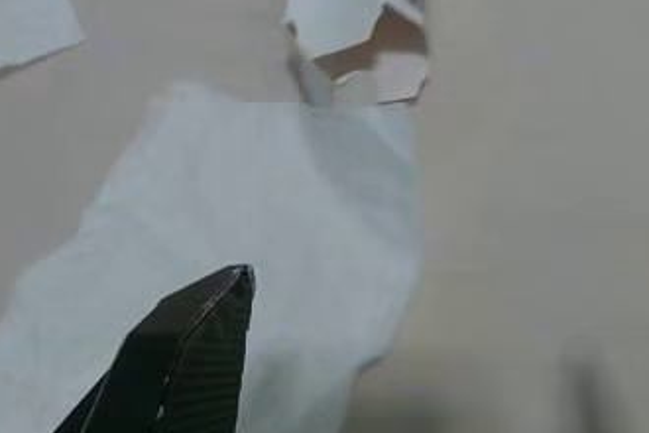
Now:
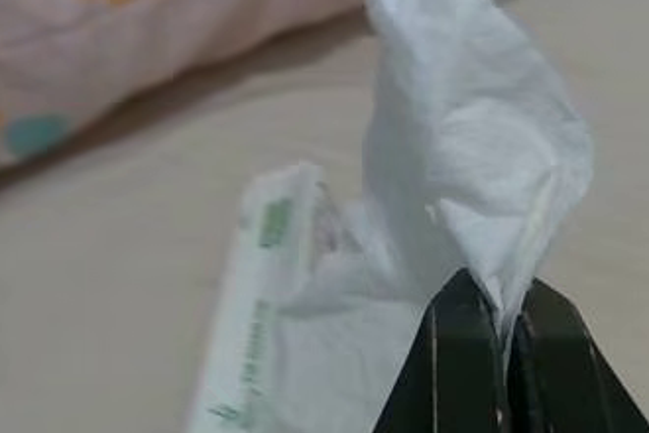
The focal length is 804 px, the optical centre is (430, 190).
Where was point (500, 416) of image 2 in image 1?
on the gripper
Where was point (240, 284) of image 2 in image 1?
out of view
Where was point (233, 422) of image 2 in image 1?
out of view
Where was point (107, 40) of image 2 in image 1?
out of view
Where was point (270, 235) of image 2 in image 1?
out of view
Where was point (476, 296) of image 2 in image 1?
on the gripper
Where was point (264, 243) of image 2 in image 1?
out of view
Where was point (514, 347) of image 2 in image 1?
on the gripper
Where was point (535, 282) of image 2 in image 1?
on the gripper
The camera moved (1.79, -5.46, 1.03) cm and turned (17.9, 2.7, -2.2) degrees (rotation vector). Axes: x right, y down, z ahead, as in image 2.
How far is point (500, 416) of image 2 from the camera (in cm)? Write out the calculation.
In image 1: it moves with the camera, so can't triangulate
Estimated depth ≈ 7.5 cm
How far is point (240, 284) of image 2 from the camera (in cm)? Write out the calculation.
In image 1: out of view, so can't triangulate
Estimated depth ≈ 28.1 cm
